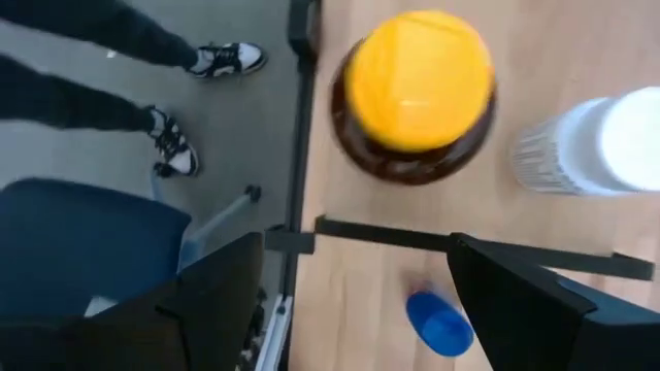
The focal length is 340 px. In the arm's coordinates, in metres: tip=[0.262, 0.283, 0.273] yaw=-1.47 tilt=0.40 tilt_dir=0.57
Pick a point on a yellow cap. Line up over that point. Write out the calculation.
Yellow cap: at (420, 67)
Going straight down, the gripper lands at: (378, 212)
Gap right in the picture ≈ 0.019 m
Gap up in the picture ≈ 0.055 m
Picture right, in the arm's axes = (cos(yaw), sin(yaw)) = (cos(-1.47), sin(-1.47)) = (0.101, -0.995)
Picture up, in the arm's axes = (-sin(yaw), cos(yaw)) = (0.995, 0.101)
Move = gap right * picture right + gap up * picture up = 0.019 * (0.101, -0.995) + 0.055 * (0.995, 0.101) = (0.057, -0.013) m
Goal = tip + move = (0.262, 0.283) + (0.057, -0.013) = (0.319, 0.270) m
Length of the move = sqrt(0.057^2 + (-0.013)^2) = 0.058 m
Lined up already (within 0.02 m)? 0.058 >= 0.02, so no
